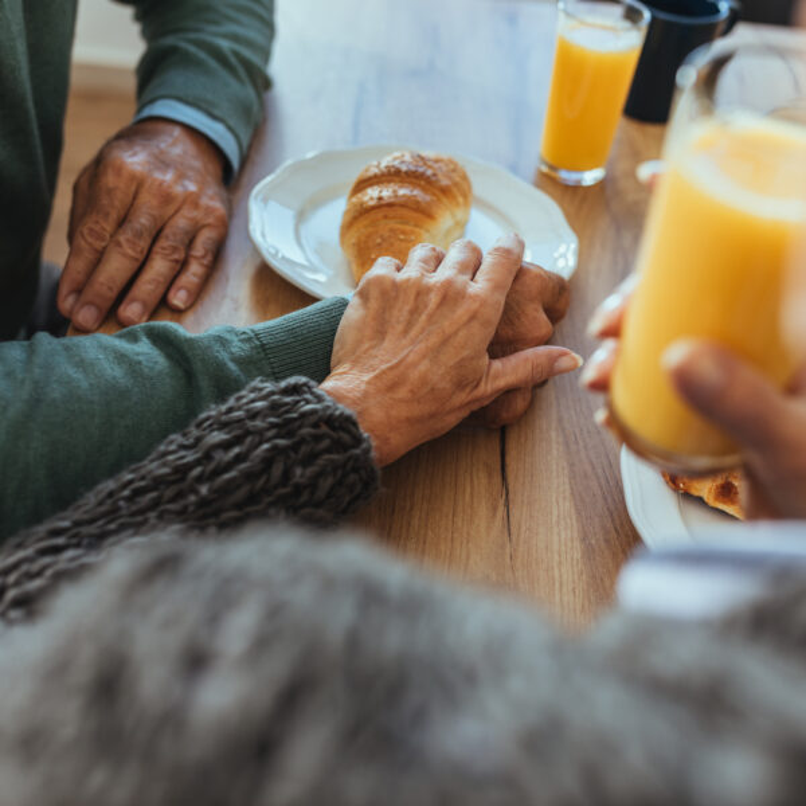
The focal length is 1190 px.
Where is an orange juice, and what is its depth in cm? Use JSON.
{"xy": [589, 92], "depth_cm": 84.3}
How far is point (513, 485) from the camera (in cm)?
66.1
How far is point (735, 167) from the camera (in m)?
0.50
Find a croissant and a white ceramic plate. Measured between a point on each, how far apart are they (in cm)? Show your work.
Croissant: pixel (403, 207), depth: about 75.6 cm
White ceramic plate: pixel (321, 202), depth: about 81.8 cm
Gap in the image plane: about 5.8 cm
Depth gap = 81.8 - 75.6 = 6.2 cm
Total distance = sqrt(gap in the image plane^2 + depth gap^2) = sqrt(5.8^2 + 6.2^2) = 8.5 cm
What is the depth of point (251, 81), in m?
0.88
